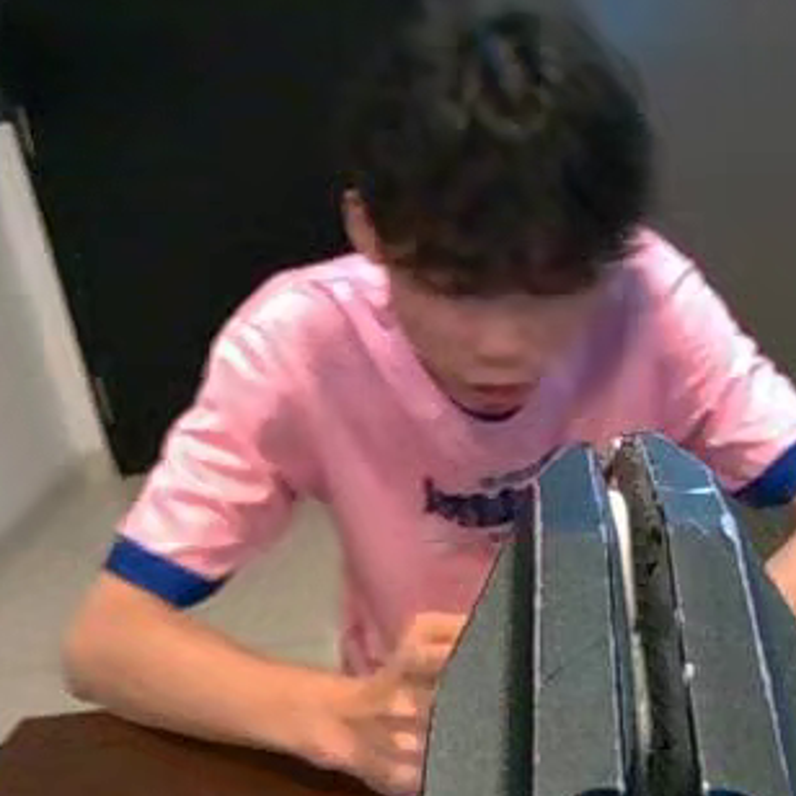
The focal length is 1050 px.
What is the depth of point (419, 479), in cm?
73.4
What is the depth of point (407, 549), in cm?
75.7
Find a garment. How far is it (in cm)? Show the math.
Location: (319, 407)
Opposite edges: (108, 559), (727, 310)
Size in the image = √((727 - 108)² + (559 - 310)²) = 667 px
True size ≈ 44.8 cm
Distance = focal length × true size / size in the image = 1050 × 44.8 / 667 = 70.5 cm
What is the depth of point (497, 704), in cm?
7.3
